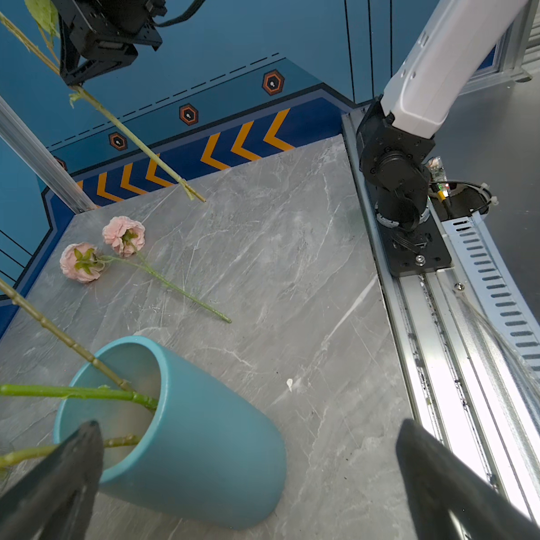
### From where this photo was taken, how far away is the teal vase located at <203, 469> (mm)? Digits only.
181

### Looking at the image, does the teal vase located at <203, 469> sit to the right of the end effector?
no

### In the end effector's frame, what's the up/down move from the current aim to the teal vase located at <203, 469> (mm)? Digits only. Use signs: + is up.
-96

